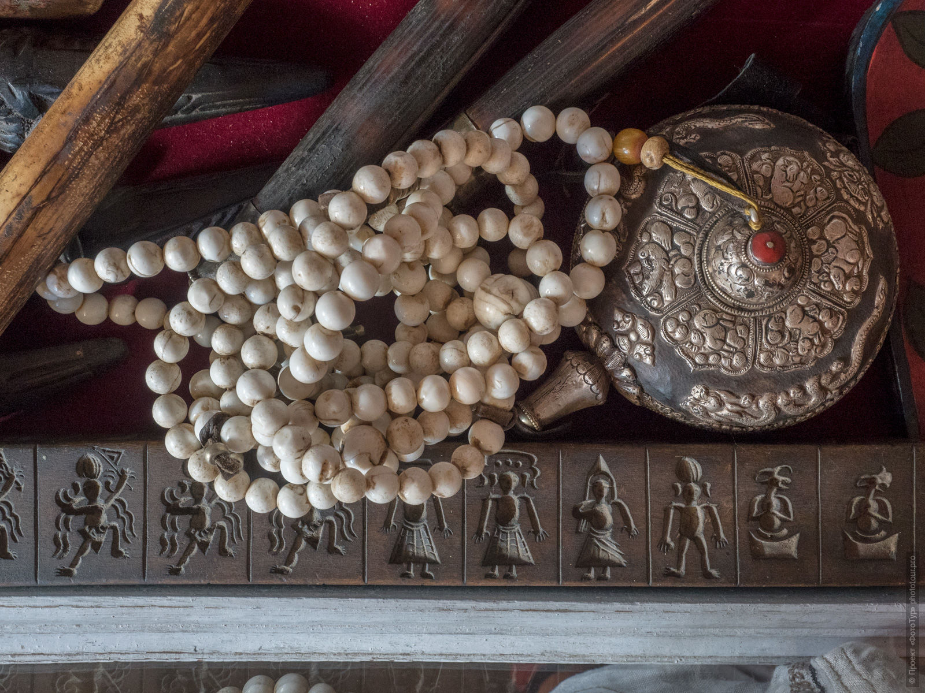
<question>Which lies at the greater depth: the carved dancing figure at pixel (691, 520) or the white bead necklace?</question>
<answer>the carved dancing figure</answer>
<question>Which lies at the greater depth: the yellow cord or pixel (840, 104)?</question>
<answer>pixel (840, 104)</answer>
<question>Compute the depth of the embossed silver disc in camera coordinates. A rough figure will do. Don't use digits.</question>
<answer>two hundred thirty-one millimetres</answer>
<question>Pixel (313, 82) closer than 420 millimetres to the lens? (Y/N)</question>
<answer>Y</answer>
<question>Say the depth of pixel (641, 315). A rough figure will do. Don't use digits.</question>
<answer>two hundred forty-four millimetres</answer>
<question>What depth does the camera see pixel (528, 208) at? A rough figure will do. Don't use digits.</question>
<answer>two hundred fifty-five millimetres</answer>
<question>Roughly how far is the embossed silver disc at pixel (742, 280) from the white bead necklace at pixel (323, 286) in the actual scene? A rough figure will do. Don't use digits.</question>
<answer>one hundred fifteen millimetres</answer>
